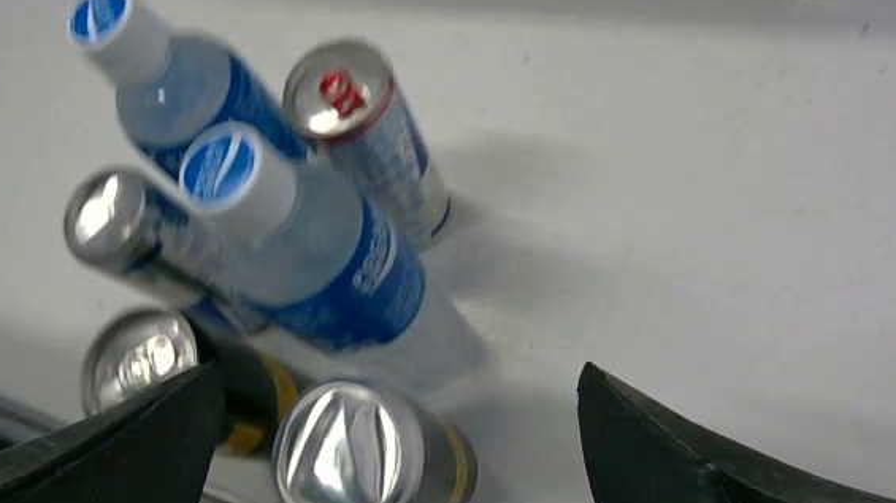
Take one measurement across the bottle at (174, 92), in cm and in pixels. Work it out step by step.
Actual span: about 5.6 cm
Endpoints: (127, 134), (227, 48)
Span in the image = sqrt((227 - 127)^2 + (134 - 48)^2) = 132 px
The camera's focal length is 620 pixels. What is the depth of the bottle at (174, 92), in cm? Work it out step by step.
Distance = focal length * actual span / span in the image = 620 * 5.6 / 132 = 26.3 cm
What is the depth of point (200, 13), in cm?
52.1
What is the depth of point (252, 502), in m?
0.37
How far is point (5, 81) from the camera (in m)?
0.57
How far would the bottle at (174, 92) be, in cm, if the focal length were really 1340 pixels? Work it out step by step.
Distance = focal length * actual span / span in the image = 1340 * 5.6 / 132 = 56.8 cm
